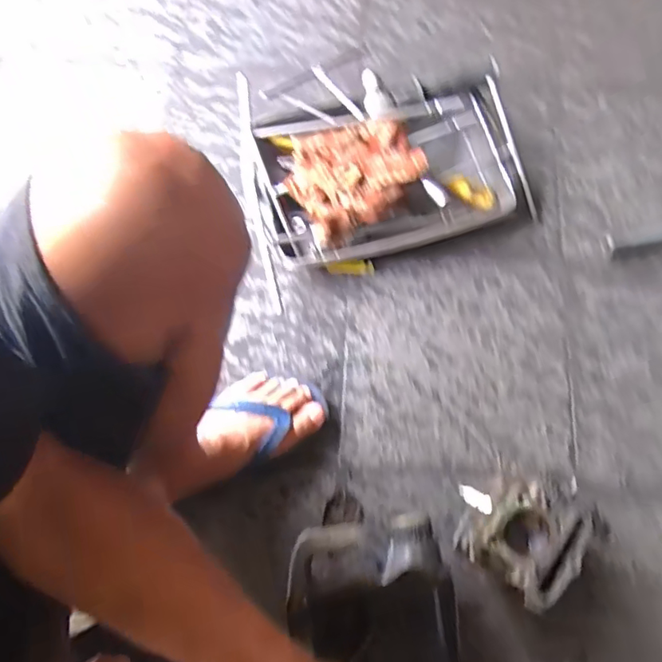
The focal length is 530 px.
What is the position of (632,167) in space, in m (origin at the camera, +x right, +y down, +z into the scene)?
(0.438, -0.238, 0.768)

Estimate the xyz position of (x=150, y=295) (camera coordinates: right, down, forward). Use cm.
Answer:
(-10.3, -2.0, 30.3)

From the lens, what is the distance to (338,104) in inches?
30.81

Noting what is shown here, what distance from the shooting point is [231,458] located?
22.76 inches

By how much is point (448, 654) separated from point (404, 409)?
27.4 cm

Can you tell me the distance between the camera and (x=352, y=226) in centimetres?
70.0

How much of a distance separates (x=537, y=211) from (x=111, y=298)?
2.075 ft

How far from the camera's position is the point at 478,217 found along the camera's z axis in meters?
0.719

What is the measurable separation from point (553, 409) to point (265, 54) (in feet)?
2.297

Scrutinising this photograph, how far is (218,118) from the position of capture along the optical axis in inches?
32.36

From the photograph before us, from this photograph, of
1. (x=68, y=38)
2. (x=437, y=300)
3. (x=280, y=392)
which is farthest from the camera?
(x=68, y=38)

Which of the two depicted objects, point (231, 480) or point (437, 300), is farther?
point (437, 300)

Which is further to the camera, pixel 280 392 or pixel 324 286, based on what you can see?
pixel 324 286

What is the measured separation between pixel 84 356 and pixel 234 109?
0.628 metres

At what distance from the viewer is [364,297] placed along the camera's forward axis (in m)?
0.727

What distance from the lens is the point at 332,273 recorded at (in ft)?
2.399

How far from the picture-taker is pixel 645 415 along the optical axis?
677 millimetres

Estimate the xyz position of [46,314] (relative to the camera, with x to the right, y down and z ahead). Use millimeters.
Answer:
(-155, -9, 288)

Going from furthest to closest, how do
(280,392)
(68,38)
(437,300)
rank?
(68,38), (437,300), (280,392)

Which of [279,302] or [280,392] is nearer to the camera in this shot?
[280,392]

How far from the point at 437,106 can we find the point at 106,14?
58.1 cm

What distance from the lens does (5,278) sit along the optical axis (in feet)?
0.945

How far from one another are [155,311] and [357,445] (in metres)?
0.411
